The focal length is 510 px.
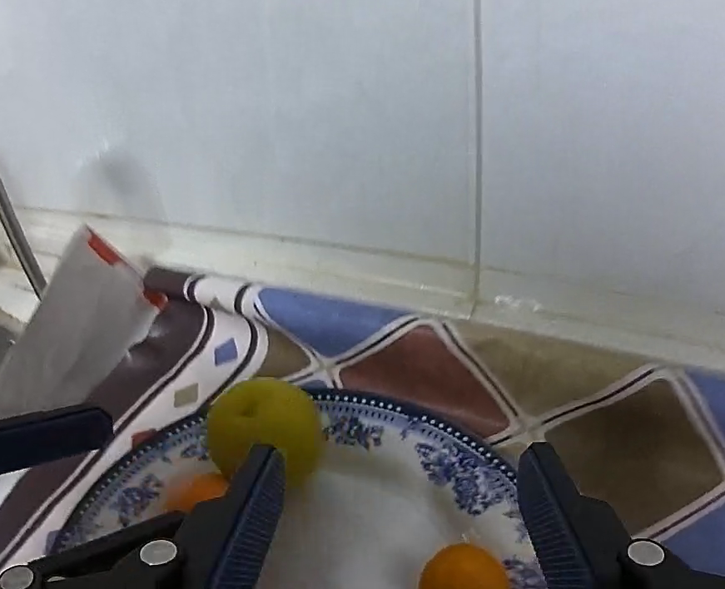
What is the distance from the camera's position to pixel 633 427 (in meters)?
0.196

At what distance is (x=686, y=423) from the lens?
0.601ft

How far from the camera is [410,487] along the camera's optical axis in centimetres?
20.4

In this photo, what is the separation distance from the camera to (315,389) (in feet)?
0.805

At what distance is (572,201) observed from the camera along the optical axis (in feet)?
0.637

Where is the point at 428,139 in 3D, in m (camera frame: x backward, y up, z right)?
(-0.207, 0.065, 0.027)

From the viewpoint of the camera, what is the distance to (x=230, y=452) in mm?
197

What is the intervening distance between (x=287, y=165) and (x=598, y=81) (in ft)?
0.491

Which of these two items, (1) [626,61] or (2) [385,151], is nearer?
(1) [626,61]

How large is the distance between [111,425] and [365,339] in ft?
0.406

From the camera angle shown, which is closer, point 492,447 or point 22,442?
point 22,442

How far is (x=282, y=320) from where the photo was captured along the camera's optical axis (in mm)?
262

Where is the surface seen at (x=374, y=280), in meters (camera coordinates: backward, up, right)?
(-0.259, 0.007, 0.006)

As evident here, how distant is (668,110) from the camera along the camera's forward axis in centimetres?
15.4

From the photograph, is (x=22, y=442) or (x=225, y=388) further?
(x=225, y=388)

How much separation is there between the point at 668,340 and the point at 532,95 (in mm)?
123

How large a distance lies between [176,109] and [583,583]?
0.904ft

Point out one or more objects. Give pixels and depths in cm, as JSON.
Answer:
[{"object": "white tiled wall", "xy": [643, 116], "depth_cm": 16.0}]
